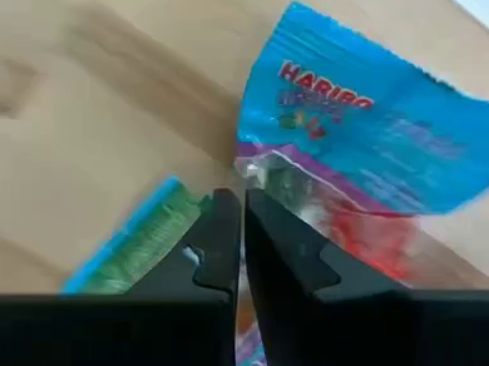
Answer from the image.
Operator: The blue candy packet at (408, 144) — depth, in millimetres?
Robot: roughly 113 millimetres
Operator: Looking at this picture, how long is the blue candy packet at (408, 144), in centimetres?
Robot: roughly 7.6 centimetres
